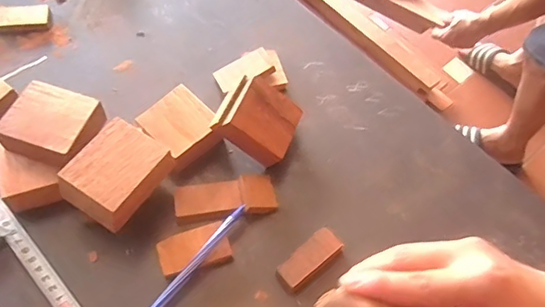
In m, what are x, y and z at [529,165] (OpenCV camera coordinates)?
(0.746, 0.036, 1.483)

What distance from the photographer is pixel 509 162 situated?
146.1 centimetres

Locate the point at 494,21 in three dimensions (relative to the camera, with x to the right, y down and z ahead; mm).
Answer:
(477, -282, 1093)

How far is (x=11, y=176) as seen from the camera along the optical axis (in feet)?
1.322

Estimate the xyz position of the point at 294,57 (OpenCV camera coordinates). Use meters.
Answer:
(0.022, -0.097, 0.516)

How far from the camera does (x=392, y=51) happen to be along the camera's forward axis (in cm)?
153.2

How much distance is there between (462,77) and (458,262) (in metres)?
1.488

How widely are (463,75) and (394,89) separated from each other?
1276 mm

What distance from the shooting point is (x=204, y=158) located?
0.449m

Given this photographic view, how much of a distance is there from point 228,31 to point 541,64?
80.6 cm

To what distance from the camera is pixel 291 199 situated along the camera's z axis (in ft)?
1.430

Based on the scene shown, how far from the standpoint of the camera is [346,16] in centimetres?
160.7

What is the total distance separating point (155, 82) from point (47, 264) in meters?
0.193

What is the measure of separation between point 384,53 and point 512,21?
19.05 inches

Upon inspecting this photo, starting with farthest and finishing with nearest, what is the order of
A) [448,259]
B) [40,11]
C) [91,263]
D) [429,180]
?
[40,11] → [429,180] → [91,263] → [448,259]

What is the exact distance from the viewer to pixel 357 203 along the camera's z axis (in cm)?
43.7

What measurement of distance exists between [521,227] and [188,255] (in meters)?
0.282

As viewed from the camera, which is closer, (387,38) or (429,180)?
(429,180)

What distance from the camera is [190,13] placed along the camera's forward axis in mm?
543

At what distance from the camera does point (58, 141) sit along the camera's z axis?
1.269 feet

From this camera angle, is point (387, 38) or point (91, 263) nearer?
point (91, 263)

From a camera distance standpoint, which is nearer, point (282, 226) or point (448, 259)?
point (448, 259)

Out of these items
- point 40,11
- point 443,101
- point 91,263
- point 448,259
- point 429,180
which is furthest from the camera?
point 443,101
